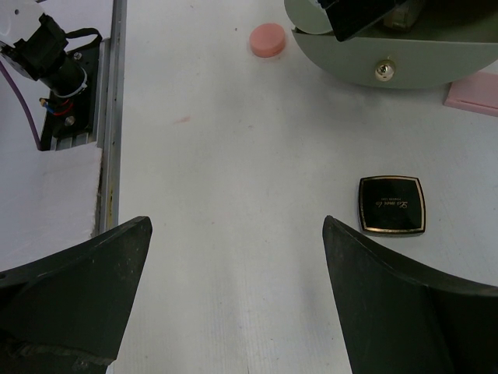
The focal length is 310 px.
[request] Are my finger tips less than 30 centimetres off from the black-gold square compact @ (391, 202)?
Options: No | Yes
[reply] Yes
